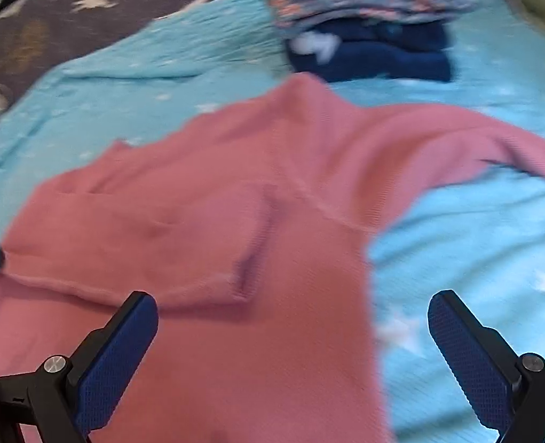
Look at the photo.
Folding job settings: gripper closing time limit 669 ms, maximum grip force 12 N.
Q1. Tell me how far into the scene the pink knitted sweater located at (237, 197) sits, measured from the camera. I need it in cm.
A1. 22.8 centimeters

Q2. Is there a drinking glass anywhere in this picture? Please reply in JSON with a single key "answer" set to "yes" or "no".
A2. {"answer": "no"}

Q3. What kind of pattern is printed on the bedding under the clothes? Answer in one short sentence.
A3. It has pale, star-like shapes scattered over it.

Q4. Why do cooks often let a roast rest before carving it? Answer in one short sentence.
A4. Resting helps the meat keep more of its juices when it is cut.

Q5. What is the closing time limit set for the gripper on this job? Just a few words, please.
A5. 669 ms

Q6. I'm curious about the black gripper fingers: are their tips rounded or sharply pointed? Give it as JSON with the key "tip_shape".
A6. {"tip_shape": "rounded"}

